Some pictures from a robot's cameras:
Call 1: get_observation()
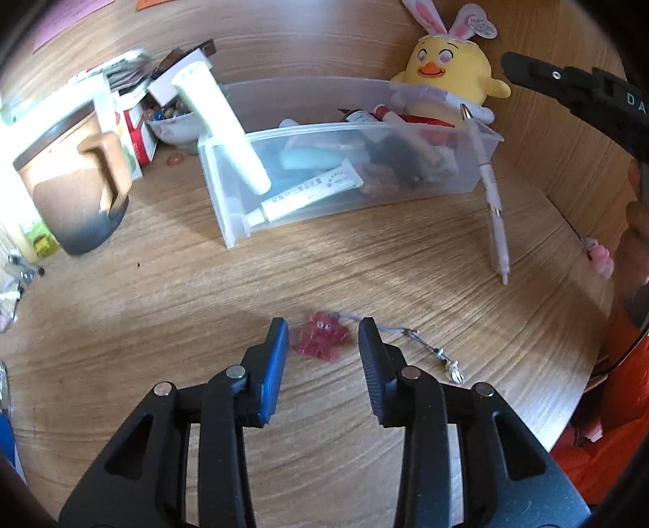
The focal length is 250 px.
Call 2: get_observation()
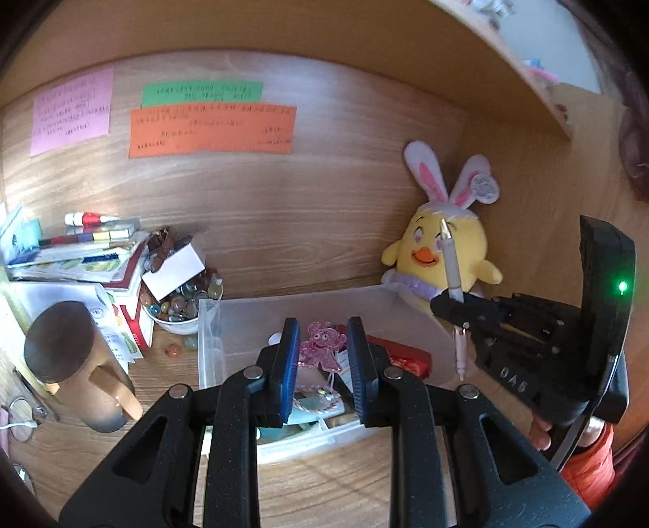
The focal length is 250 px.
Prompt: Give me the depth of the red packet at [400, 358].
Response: 0.238 meters

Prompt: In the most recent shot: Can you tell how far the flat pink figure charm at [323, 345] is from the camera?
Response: 0.123 meters

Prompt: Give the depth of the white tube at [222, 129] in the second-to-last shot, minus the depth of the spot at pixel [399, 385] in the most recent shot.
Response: 0.034 meters

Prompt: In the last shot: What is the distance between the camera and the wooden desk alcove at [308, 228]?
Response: 0.369 meters

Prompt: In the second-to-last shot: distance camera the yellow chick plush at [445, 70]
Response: 0.246 meters

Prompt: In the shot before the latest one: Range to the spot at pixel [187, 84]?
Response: 0.070 meters

